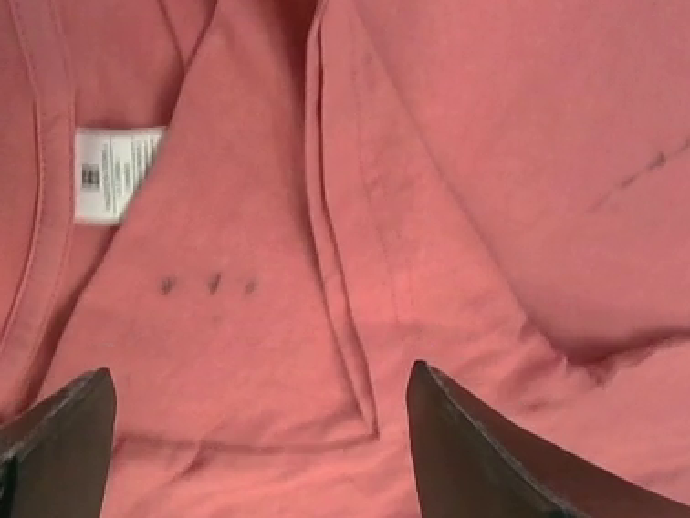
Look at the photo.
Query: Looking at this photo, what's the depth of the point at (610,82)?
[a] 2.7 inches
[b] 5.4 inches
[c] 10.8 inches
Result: [c]
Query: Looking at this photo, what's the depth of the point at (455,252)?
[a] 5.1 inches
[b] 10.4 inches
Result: [b]
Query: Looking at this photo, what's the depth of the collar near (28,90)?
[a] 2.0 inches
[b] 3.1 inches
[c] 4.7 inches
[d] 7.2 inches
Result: [d]
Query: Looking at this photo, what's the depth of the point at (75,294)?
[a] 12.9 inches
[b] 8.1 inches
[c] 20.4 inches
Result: [b]
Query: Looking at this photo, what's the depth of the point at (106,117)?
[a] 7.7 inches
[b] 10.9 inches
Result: [a]
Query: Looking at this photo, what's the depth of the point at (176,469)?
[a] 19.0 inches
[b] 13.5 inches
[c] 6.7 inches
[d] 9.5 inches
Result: [d]
